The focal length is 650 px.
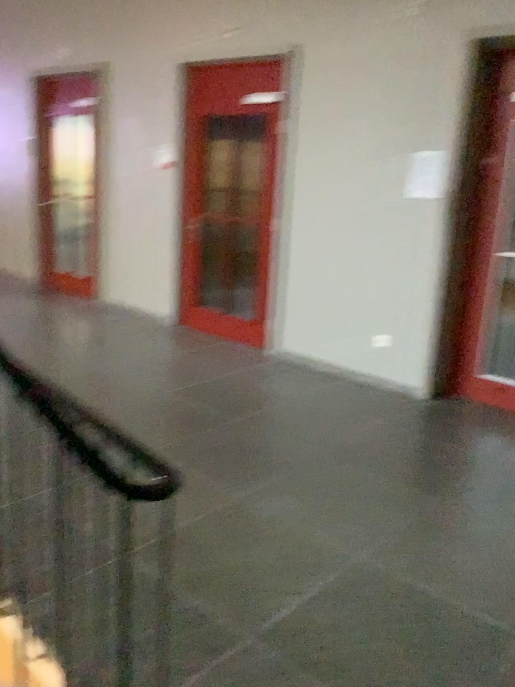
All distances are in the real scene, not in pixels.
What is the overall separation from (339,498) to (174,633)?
1191 millimetres

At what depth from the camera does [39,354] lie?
4.81 metres

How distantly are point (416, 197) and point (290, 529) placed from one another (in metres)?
2.70

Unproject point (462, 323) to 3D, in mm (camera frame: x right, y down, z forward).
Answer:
(1445, -140, 4579)

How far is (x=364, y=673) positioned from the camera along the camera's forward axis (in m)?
2.06

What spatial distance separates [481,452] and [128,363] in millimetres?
2582

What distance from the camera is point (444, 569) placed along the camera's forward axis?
8.58 feet

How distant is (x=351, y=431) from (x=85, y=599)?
207cm

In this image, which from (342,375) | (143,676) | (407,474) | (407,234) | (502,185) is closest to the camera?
(143,676)

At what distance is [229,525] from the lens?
2819 millimetres

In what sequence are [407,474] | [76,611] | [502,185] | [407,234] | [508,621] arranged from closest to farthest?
[76,611], [508,621], [407,474], [502,185], [407,234]

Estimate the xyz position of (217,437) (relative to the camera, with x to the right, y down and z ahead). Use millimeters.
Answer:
(-229, 531, 3703)

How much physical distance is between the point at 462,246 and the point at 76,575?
3.36 metres

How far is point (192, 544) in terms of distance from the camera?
8.73 ft

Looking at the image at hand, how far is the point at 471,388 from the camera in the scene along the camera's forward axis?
182 inches

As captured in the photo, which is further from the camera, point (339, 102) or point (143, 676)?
point (339, 102)

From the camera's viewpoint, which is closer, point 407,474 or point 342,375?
point 407,474

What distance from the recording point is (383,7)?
4485 millimetres

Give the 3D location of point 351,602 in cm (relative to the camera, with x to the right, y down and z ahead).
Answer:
(34, 94, 238)

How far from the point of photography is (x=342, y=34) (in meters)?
4.71

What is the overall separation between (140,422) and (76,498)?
101 cm

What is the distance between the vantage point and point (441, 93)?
4322 millimetres

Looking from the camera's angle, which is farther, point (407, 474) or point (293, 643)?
point (407, 474)
